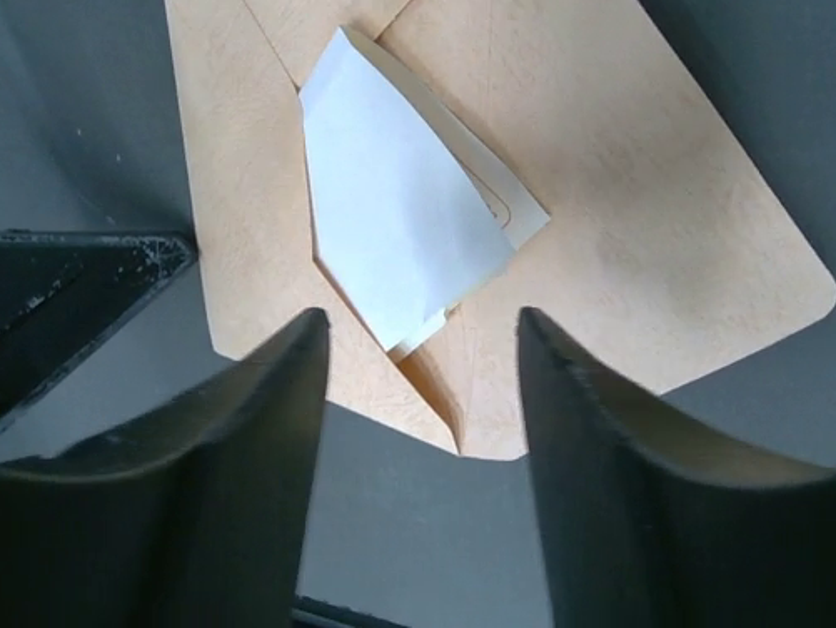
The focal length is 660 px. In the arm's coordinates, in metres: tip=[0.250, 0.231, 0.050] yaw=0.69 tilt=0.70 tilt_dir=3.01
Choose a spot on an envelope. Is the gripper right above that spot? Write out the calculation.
Envelope: at (669, 261)
Where the gripper would land: (488, 264)
Error right in the image ≈ 0.046 m
Error up in the image ≈ 0.010 m
Image right, in the arm's axes = (cos(yaw), sin(yaw)) = (cos(0.69), sin(0.69)) = (0.771, 0.637)
Image up, in the arm's axes = (-sin(yaw), cos(yaw)) = (-0.637, 0.771)
Move = error right × image right + error up × image up = 0.046 × (0.771, 0.637) + 0.010 × (-0.637, 0.771) = (0.029, 0.037) m
Goal = tip + move = (0.250, 0.231) + (0.029, 0.037) = (0.279, 0.268) m
Length of the move = √(0.029² + 0.037²) = 0.047 m
Lined up (within 0.02 m)? 0.047 ≥ 0.02, so no
